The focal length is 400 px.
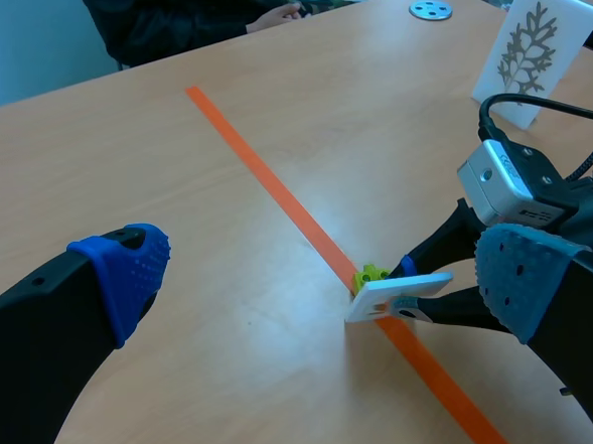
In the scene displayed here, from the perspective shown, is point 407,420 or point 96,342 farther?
point 407,420

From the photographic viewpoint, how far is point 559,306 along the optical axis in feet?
0.287

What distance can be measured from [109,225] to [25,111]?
0.243 meters

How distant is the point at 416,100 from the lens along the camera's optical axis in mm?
514

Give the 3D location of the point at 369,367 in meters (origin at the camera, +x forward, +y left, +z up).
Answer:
(0.311, -0.058, -0.115)

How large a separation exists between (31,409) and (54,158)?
45.8cm

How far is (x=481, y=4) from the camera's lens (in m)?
0.690

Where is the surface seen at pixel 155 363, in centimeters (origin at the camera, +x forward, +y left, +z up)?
(31.1, 11.2, -11.3)

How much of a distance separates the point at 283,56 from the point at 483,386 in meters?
0.483

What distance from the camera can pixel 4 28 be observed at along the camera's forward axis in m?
0.825

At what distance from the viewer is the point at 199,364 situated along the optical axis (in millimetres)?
311

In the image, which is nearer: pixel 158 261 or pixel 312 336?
pixel 158 261

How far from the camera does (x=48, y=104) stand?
509 millimetres

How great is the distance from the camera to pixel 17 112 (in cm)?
49.9

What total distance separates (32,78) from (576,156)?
1082mm

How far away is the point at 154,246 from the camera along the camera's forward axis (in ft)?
0.332

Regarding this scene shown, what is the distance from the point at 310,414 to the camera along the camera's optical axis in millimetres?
290

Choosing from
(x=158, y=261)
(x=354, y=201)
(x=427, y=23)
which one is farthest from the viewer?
(x=427, y=23)

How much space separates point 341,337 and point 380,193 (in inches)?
6.47

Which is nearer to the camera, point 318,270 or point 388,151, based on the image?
point 318,270

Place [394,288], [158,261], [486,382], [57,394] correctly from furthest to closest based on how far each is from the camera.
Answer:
[486,382] → [394,288] → [158,261] → [57,394]

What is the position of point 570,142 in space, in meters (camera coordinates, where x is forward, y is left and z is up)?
(0.479, -0.332, 0.097)
